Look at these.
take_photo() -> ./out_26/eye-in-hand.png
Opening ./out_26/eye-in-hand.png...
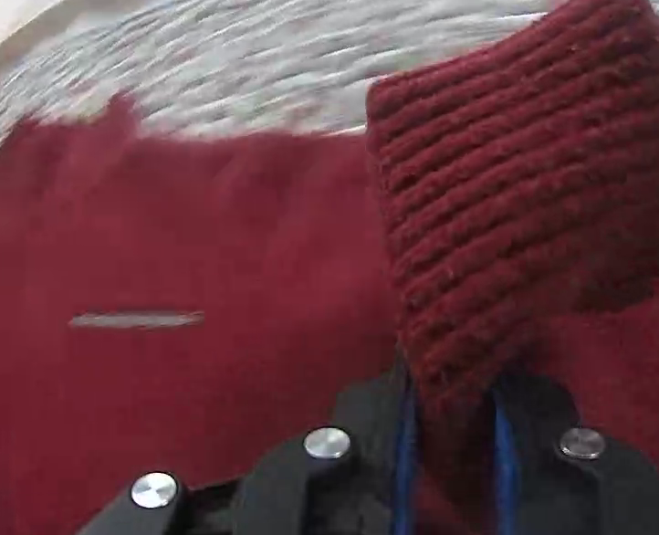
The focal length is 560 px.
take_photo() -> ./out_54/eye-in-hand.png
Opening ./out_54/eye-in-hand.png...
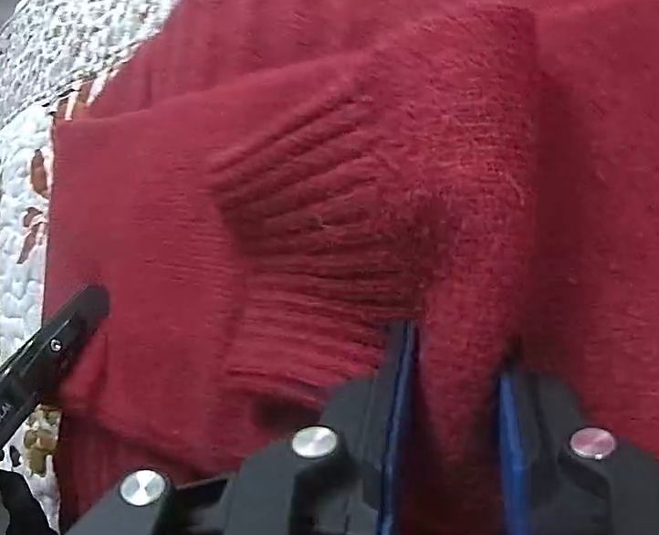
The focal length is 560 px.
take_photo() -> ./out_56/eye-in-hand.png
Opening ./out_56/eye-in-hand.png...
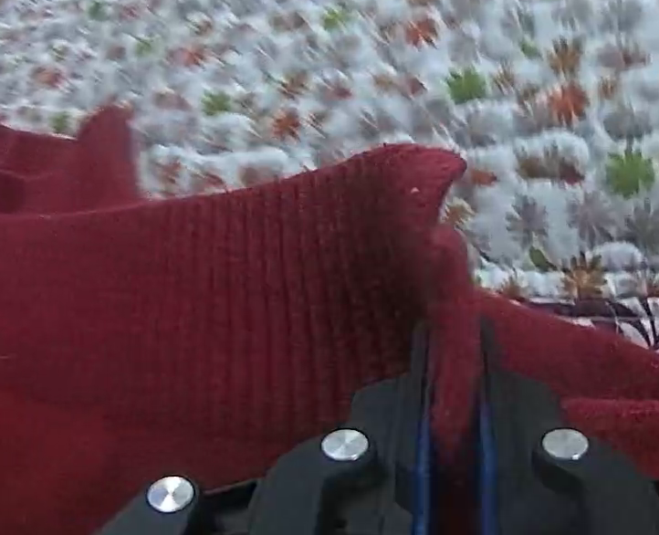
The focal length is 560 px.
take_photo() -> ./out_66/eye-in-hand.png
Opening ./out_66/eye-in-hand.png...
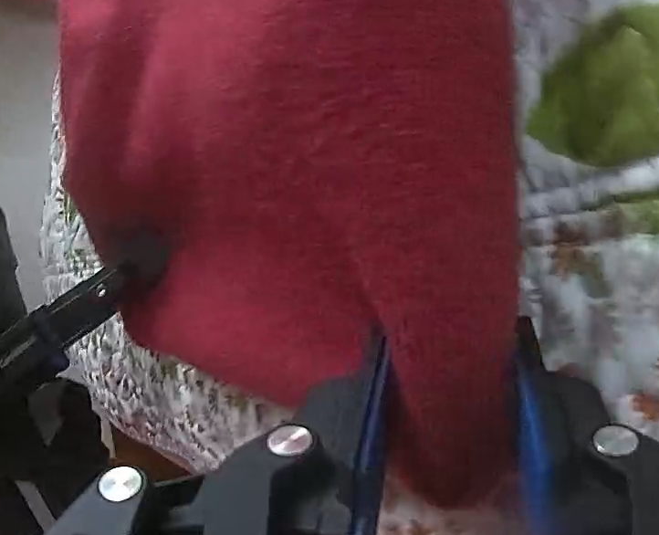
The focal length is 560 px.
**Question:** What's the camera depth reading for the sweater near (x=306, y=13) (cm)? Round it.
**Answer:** 10 centimeters

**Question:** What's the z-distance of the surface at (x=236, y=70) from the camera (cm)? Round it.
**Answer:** 12 centimeters

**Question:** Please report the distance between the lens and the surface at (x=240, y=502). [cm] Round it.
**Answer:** 7 centimeters

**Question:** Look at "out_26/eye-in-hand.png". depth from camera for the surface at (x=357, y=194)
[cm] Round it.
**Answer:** 25 centimeters

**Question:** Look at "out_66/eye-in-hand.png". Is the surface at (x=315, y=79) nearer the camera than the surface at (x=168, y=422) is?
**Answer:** yes

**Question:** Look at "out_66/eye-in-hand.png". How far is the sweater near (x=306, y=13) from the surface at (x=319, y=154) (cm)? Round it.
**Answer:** 3 centimeters

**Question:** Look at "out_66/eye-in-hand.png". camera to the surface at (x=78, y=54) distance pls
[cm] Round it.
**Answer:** 24 centimeters

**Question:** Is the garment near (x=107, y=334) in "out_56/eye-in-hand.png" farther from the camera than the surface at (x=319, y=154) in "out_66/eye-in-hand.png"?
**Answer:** yes

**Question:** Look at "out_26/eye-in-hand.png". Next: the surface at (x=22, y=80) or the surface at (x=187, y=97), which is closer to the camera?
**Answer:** the surface at (x=187, y=97)

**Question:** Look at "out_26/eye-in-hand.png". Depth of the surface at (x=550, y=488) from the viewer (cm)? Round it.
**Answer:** 7 centimeters

